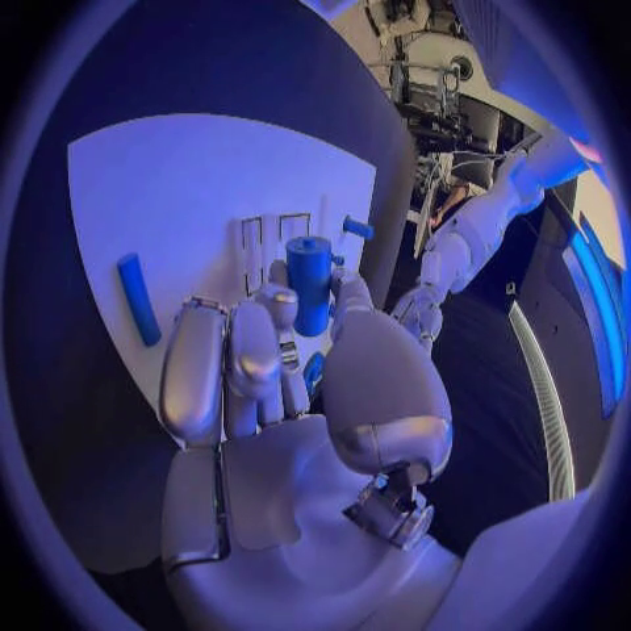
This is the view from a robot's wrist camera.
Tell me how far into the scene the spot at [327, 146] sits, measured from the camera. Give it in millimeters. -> 176 millimeters or so.
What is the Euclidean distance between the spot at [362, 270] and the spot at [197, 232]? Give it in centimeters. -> I get 34.3 centimeters.
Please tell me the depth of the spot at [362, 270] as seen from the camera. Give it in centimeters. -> About 38.7 centimeters from the camera.
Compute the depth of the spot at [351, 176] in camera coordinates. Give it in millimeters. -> That's 232 millimeters.
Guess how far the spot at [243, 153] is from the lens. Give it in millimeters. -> About 112 millimeters.
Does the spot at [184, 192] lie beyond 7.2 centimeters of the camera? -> Yep
